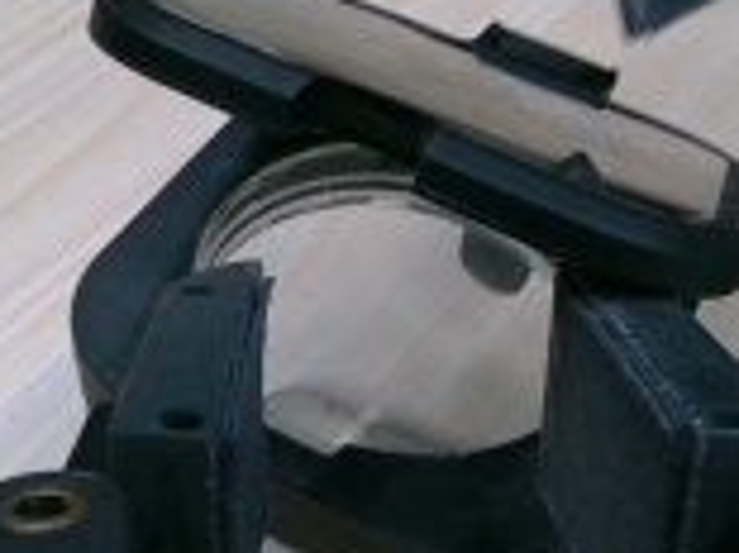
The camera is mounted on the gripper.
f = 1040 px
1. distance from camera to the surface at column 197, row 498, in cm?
7.6 centimetres.
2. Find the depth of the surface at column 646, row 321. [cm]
9.6 centimetres.
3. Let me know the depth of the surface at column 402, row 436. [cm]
22.3 centimetres.
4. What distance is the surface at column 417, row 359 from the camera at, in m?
0.238 metres.
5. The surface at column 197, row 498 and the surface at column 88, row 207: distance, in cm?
19.4 centimetres.
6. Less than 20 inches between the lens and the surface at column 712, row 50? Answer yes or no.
Yes.
